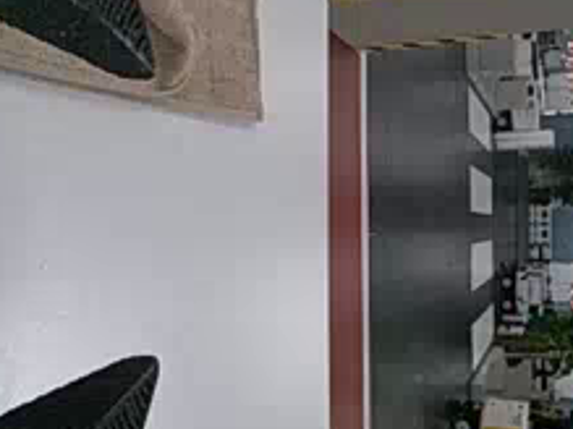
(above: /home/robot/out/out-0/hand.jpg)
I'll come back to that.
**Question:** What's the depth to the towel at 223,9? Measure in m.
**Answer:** 0.44

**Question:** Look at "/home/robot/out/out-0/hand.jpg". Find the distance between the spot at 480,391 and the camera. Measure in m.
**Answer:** 6.15

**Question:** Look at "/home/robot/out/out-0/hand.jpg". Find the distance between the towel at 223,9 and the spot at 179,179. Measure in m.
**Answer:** 0.14

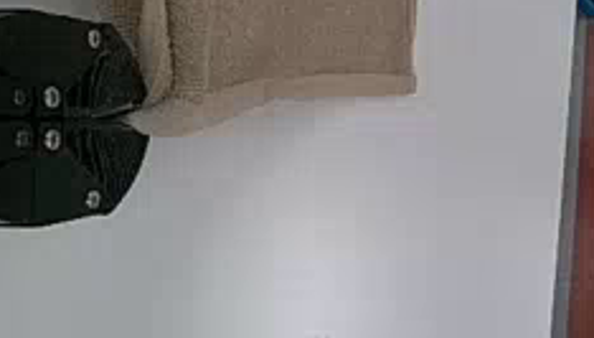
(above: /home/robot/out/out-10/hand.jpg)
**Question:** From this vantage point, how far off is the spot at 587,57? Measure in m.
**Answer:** 2.06

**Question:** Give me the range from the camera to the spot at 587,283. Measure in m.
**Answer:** 2.12

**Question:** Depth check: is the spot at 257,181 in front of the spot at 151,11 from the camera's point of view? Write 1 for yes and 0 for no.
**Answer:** 0

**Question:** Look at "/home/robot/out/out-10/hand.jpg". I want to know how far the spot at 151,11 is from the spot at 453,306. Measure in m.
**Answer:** 0.34

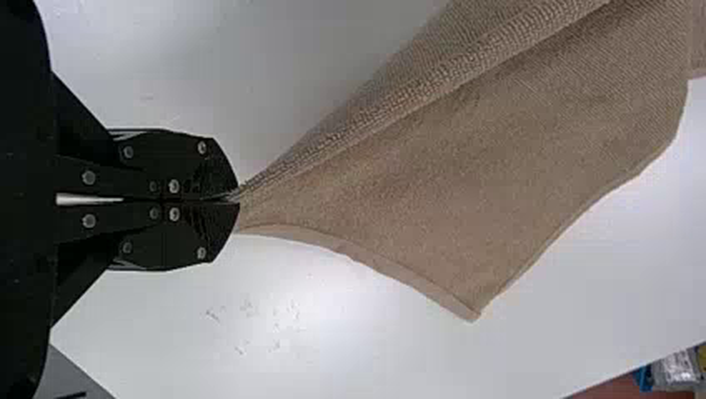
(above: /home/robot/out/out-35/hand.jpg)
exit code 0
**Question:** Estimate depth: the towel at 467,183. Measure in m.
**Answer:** 0.28

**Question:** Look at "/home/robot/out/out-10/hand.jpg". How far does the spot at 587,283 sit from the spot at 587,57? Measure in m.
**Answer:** 0.88

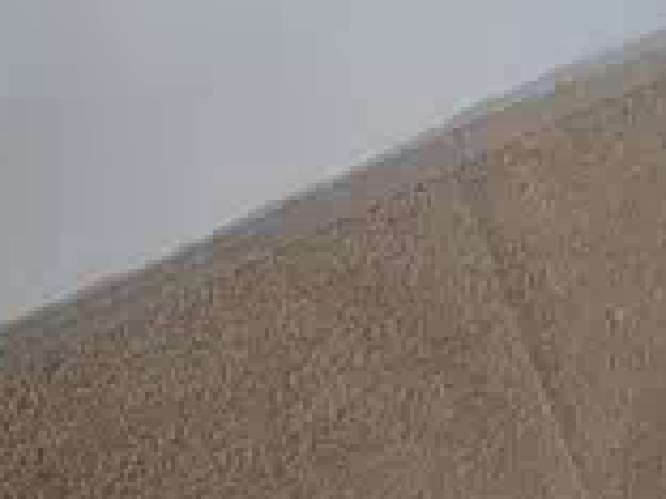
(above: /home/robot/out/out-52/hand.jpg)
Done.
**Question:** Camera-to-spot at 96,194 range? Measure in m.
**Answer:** 0.22

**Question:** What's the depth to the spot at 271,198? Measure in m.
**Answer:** 0.26

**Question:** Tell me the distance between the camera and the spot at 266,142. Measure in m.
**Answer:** 0.25

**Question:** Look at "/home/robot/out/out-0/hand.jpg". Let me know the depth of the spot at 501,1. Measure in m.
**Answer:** 2.26

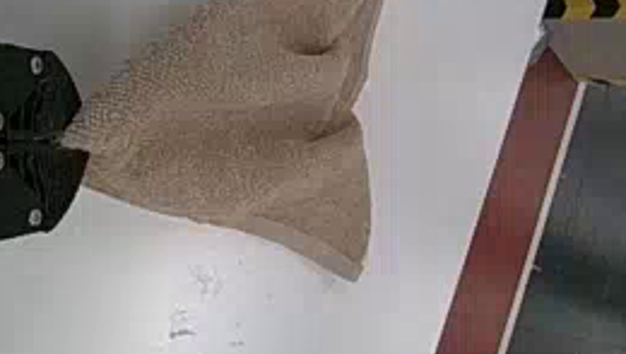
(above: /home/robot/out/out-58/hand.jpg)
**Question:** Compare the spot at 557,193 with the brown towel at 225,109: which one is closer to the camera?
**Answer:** brown towel at 225,109

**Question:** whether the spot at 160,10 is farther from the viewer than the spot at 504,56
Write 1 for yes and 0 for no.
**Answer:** 0

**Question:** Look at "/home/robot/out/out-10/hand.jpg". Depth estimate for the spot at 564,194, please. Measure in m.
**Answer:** 2.00

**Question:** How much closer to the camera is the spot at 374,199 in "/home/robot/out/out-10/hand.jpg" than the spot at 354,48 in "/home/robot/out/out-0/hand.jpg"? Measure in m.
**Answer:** 2.60

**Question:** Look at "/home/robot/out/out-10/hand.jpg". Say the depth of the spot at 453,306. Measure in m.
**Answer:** 0.46

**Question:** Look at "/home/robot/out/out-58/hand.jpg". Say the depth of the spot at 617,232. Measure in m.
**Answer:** 3.93

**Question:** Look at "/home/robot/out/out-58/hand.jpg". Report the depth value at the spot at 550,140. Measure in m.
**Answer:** 2.77

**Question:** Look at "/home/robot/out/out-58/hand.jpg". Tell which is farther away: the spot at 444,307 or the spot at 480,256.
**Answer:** spot at 480,256

